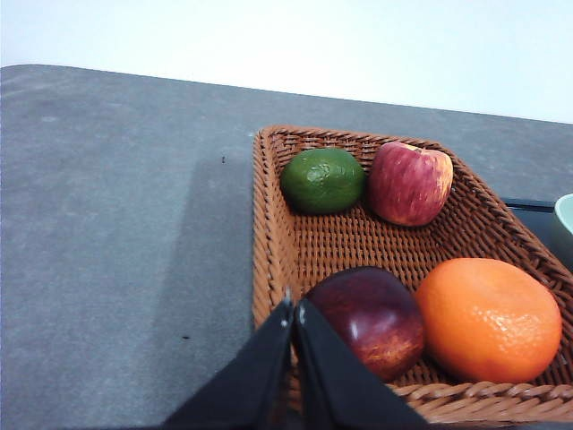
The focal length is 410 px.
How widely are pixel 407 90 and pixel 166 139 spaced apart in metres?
0.450

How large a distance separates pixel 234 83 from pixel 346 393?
69.1 cm

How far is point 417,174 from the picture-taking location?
0.332m

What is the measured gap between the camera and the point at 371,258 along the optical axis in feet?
1.082

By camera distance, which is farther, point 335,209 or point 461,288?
point 335,209

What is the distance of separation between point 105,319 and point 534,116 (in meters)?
0.815

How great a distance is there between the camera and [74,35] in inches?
25.39

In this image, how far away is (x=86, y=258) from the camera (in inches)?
11.84

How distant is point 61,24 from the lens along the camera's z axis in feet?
2.084

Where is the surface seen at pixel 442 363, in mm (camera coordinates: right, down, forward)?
(80, 83, 228)

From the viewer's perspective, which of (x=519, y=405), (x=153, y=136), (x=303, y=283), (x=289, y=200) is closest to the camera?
(x=519, y=405)

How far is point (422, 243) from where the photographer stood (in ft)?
1.168

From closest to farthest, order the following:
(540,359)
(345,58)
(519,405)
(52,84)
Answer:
(519,405) < (540,359) < (52,84) < (345,58)

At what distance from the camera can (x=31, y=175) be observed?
0.383 m

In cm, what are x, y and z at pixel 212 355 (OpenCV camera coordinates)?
(-5.2, 8.5, 24.6)

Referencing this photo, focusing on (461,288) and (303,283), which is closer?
(461,288)

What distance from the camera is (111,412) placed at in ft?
0.685

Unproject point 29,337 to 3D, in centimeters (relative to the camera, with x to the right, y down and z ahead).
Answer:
(-15.7, 7.2, 23.9)

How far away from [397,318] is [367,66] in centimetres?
59.7

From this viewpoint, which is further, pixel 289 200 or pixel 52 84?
pixel 52 84

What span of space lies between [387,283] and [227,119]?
42.5 centimetres

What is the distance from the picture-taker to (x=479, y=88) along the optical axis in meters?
0.740

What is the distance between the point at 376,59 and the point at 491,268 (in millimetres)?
548
